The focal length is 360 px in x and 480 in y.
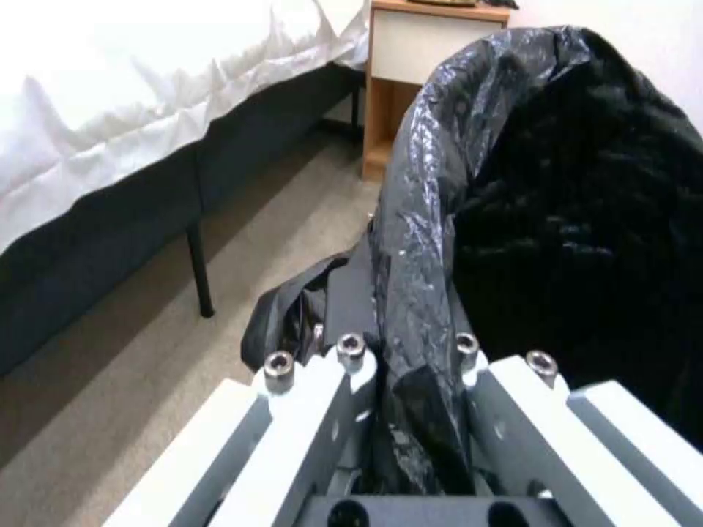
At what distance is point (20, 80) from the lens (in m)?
0.326

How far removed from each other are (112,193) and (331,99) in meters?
0.792

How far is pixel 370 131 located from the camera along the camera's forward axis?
1.240 meters

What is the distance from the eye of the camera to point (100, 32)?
388 millimetres

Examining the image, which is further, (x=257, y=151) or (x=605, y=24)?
(x=605, y=24)

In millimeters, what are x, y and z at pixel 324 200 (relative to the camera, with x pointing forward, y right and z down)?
(1162, -81, -142)

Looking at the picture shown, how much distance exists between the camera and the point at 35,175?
35.7 cm

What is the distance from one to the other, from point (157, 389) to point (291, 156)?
893 mm

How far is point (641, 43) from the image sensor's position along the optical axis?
1126 millimetres

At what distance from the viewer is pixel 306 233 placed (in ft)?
3.359

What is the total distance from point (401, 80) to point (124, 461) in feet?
3.293

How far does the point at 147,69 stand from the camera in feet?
1.459

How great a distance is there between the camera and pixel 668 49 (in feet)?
3.637

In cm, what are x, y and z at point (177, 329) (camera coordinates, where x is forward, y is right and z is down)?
(73.8, -35.7, 11.0)

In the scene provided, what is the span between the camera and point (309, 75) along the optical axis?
0.966 metres

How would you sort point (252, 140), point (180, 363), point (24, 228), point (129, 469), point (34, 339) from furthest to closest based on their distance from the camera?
point (252, 140)
point (180, 363)
point (129, 469)
point (34, 339)
point (24, 228)

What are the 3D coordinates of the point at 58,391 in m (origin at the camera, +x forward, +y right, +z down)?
(0.620, -0.511, 0.175)

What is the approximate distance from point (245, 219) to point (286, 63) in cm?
39.5

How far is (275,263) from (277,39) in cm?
39.7

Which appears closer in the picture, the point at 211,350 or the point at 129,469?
the point at 129,469

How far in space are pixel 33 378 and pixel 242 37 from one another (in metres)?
0.590

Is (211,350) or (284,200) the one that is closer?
(211,350)

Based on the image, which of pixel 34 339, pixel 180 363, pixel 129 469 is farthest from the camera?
pixel 180 363
